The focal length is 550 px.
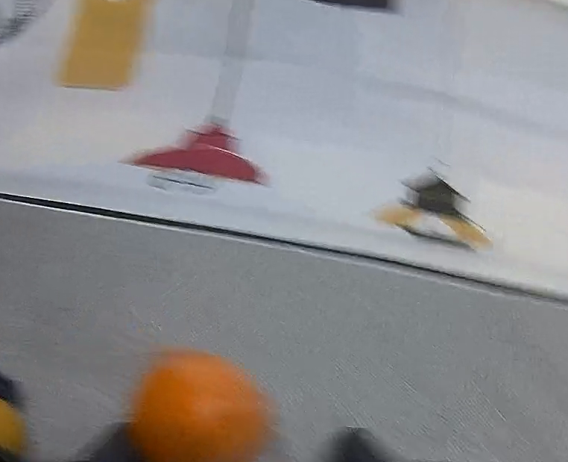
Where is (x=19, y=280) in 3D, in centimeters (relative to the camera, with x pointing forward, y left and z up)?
(22.1, 11.4, -1.9)

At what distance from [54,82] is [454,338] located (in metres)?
0.32

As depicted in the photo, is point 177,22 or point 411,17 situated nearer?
point 411,17

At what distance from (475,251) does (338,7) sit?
0.18 metres

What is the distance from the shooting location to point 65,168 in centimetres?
31.2

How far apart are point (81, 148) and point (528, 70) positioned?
283 millimetres

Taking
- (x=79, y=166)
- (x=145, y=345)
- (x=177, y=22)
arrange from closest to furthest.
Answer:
(x=145, y=345)
(x=79, y=166)
(x=177, y=22)

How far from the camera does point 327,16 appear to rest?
33.8cm

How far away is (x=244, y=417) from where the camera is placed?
0.13m

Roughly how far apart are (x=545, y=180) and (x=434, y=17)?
12.0cm

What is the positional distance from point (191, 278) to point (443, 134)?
18.4 centimetres

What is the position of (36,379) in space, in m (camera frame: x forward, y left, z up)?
(0.174, 0.085, -0.050)

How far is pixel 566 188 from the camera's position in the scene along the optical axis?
309 millimetres

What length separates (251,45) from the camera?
0.35m

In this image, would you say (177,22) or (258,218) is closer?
(258,218)

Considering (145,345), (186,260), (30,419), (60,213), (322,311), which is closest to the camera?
(30,419)

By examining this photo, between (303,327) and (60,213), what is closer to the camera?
(303,327)

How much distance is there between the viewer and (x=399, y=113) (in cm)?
33.2

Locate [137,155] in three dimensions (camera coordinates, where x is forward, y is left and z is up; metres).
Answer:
(0.323, 0.086, 0.046)

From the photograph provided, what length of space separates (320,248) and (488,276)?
0.08 m

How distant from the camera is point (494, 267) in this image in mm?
250

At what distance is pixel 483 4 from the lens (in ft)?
1.04

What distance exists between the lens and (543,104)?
31.9 cm
